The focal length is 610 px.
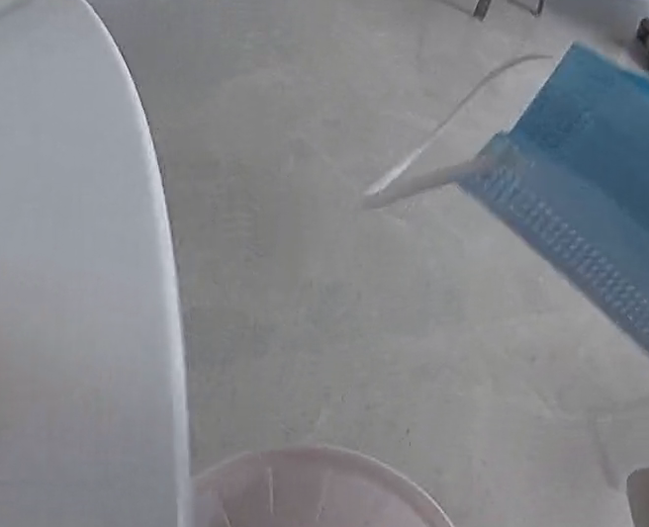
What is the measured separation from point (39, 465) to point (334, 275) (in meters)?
1.00

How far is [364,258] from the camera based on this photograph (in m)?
1.21

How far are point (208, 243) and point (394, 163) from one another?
1.537 feet

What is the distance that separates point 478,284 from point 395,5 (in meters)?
1.09

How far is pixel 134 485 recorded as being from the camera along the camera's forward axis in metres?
0.19

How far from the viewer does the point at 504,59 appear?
173.8 cm

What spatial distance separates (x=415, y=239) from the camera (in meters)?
1.25

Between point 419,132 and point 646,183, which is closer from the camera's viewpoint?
point 646,183

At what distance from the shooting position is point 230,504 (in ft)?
1.47

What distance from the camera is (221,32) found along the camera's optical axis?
164.1 centimetres

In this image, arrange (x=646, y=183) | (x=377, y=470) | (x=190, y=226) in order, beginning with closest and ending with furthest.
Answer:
(x=646, y=183)
(x=377, y=470)
(x=190, y=226)

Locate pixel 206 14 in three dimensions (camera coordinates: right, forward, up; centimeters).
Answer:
(-35.2, 169.5, 76.0)

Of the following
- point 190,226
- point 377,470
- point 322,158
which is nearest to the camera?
point 377,470

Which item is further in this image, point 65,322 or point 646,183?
point 65,322

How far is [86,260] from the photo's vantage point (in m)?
0.24

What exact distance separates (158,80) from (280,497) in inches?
50.16

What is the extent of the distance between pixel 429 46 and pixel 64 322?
168.6cm

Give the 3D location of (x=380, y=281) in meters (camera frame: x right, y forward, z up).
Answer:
(0.108, 1.179, -0.034)

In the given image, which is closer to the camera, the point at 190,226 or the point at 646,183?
the point at 646,183

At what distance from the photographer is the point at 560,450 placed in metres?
1.01

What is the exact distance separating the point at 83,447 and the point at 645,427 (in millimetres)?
1159

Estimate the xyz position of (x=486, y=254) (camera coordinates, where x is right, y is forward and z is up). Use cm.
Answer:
(33.7, 125.5, 2.6)

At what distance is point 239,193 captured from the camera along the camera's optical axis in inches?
50.11
